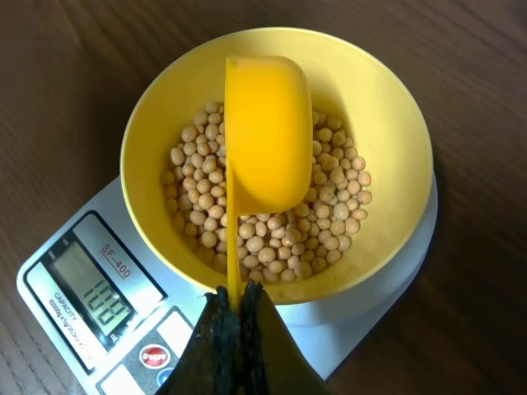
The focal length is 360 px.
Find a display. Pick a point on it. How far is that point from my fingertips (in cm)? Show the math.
Where the fingertips would meet: at (227, 326), depth ≈ 9.5 cm
Display: at (108, 311), depth ≈ 18.4 cm
Forward = object depth - fingertip depth = 18.4 - 9.5 = 8.9 cm
Right of the fingertips ≈ -6.2 cm
Down from the fingertips ≈ 2.5 cm
Distance = sqrt(forward^2 + right^2 + down^2) = sqrt(8.9^2 + (-6.2)^2 + 2.5^2) = 11.1 cm
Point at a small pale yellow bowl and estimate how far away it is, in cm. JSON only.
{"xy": [359, 92], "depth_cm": 15.6}
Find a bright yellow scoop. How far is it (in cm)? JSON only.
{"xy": [267, 91], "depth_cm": 12.0}
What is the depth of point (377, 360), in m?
0.183
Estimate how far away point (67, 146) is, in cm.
24.4
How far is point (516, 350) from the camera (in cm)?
18.0
